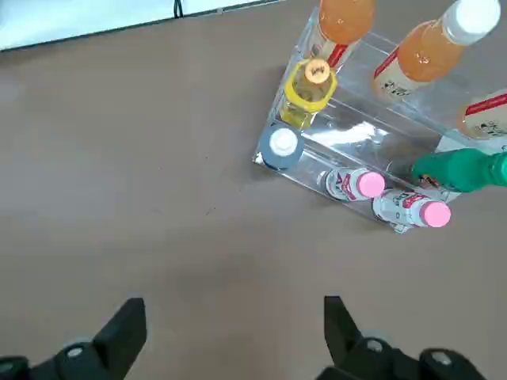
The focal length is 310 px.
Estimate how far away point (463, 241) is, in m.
0.653
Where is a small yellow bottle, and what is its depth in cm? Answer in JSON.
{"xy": [310, 86], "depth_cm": 35.8}
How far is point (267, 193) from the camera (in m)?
0.664
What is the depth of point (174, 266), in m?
0.678
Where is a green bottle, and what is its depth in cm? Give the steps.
Position in the image: (463, 170)
Endpoints: (459, 150), (459, 191)
Span in pixels = 191 - 150 = 41 px
Real span ≈ 6.1 cm
Depth = focal length · real span / span in pixels = 310 · 6.1 / 41 = 46.1 cm
